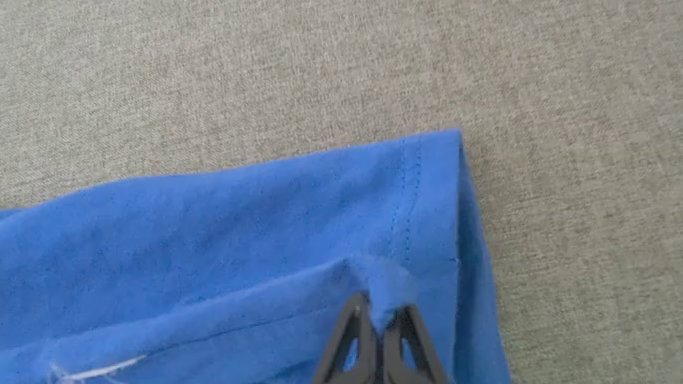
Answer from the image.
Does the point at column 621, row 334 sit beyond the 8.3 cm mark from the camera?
Yes.

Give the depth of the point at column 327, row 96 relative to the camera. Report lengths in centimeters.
17.7 cm.

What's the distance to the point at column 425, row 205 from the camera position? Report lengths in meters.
0.131 m.

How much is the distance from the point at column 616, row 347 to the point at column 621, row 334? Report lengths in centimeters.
0.4 cm.

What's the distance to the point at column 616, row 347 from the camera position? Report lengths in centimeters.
12.6 cm.

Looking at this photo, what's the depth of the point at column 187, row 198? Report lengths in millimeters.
154 mm.

